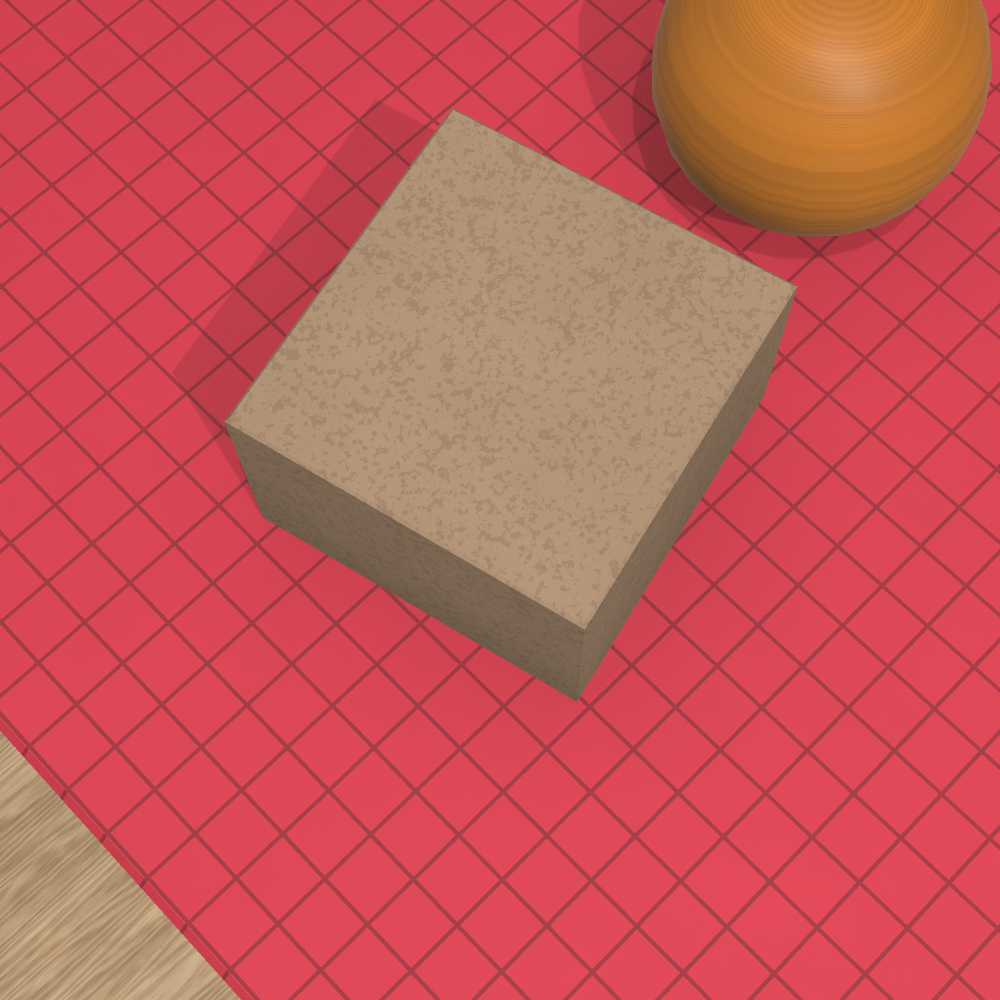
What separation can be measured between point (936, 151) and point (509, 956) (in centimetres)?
20.9

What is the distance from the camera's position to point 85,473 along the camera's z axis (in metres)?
0.434

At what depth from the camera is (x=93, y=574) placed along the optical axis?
16.71 inches

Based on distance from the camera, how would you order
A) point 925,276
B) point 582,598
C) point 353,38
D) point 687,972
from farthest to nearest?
point 353,38 > point 925,276 > point 687,972 > point 582,598

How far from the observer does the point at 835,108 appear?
393mm

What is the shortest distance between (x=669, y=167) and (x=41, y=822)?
102.3cm

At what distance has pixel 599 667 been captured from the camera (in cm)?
41.4

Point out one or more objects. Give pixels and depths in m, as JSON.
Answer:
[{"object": "box", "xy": [511, 398], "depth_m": 0.374}]

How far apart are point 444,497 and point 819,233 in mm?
127

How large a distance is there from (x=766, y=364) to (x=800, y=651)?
0.069 metres

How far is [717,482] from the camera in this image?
0.431 metres

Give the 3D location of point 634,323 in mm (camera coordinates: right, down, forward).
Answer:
(29, -38, 380)

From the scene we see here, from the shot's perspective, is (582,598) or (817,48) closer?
(582,598)

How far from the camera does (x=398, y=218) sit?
15.37 inches

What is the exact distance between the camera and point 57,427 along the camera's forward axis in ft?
1.440

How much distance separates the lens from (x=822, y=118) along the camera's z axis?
0.394 metres

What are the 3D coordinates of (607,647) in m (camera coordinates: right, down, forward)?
(0.025, 0.035, 0.410)
